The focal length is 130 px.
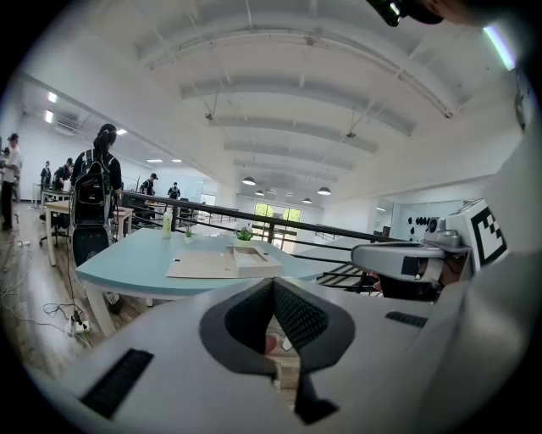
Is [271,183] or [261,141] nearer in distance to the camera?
[261,141]

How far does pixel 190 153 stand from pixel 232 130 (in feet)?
5.17

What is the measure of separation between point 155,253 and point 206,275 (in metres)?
0.33

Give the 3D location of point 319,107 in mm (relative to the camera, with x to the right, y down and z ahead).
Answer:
(1121, -2642, 2398)

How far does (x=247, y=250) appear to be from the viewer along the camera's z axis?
0.87 meters

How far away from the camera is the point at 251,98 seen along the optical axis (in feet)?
7.97

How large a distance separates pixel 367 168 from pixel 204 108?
572.0 cm

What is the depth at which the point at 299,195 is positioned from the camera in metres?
6.12

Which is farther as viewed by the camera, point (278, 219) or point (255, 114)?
point (255, 114)

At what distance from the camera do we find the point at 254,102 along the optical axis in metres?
2.55

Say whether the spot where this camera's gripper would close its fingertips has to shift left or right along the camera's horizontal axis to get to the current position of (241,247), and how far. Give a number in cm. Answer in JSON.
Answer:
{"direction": "left", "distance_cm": 21.6}

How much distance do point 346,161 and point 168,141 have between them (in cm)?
568.6

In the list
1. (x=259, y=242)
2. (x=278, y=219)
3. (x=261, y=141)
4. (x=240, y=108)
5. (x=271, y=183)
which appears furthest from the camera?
(x=271, y=183)

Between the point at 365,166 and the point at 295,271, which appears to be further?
the point at 365,166

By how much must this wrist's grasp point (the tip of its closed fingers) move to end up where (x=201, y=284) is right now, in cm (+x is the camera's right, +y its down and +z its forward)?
(-27.9, 20.2, 31.4)

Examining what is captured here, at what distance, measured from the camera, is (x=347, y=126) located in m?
2.79

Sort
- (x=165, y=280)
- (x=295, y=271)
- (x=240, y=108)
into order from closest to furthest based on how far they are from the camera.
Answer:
(x=165, y=280) < (x=295, y=271) < (x=240, y=108)

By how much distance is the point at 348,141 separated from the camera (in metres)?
3.32

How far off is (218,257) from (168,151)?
335.9 centimetres

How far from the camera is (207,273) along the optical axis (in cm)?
51.1

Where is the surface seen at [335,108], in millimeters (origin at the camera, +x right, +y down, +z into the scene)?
(1479, -2558, 2291)

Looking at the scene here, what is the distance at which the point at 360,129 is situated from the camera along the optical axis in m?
2.67

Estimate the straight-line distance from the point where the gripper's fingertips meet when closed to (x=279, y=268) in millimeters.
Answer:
575

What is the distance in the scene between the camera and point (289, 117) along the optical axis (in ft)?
9.89

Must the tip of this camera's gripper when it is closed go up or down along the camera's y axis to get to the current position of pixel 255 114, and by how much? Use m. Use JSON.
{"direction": "up", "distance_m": 2.983}

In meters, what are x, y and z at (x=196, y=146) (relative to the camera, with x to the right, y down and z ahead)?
(-2.312, -2.169, 3.250)

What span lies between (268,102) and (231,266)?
362.8 cm
